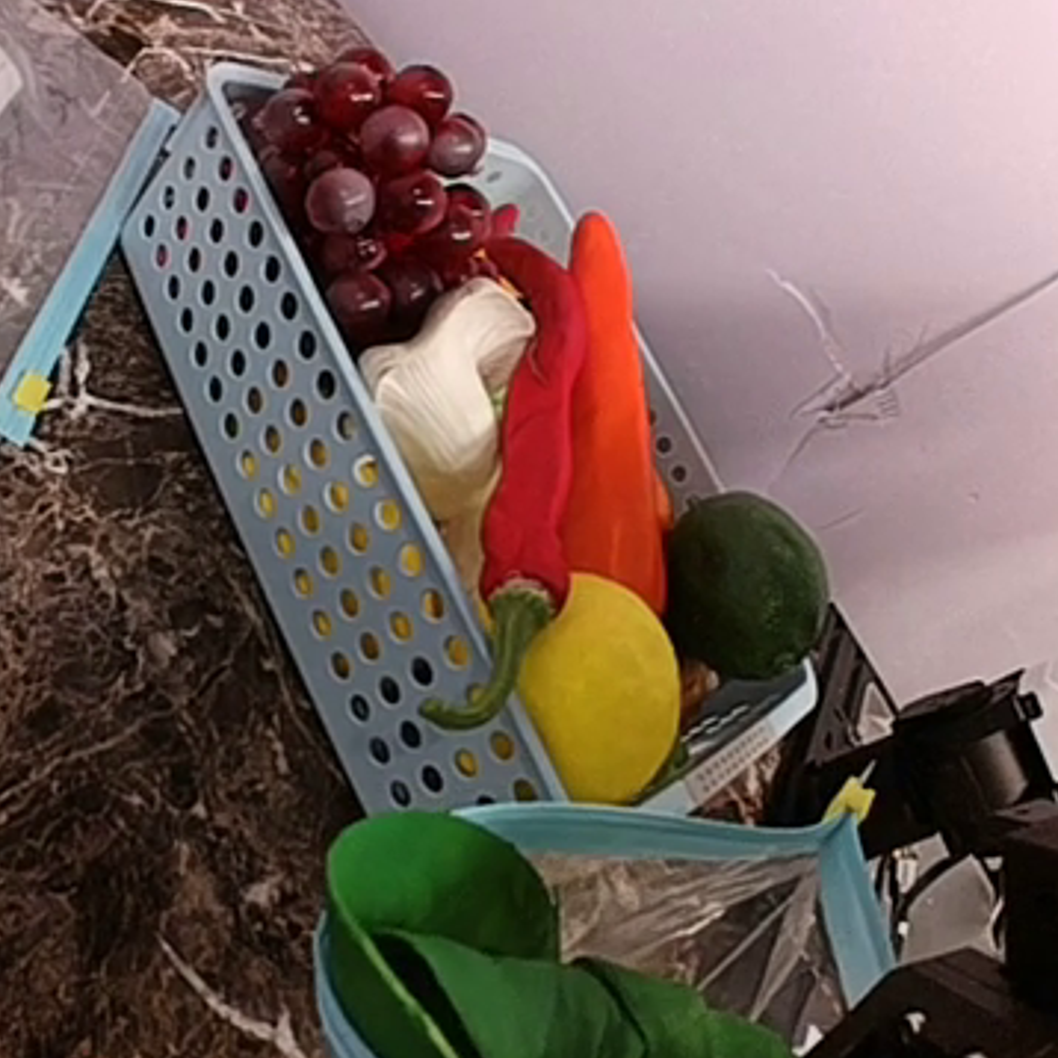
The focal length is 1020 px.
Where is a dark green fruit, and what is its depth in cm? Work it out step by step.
Pixel: (749, 580)
Edge pixels: (669, 586), (828, 586)
Apparent span = 828 − 669 = 159 px
Physical span ≈ 6.3 cm
Distance from the camera = focal length × physical span ÷ apparent span = 1020 × 6.3 ÷ 159 = 40.4 cm
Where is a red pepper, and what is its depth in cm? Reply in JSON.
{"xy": [545, 456], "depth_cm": 30.3}
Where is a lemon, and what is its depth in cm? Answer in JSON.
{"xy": [604, 684], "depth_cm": 28.5}
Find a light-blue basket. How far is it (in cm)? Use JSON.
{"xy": [282, 394], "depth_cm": 31.1}
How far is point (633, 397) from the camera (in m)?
0.370
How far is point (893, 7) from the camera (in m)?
0.529
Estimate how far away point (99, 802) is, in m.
0.265
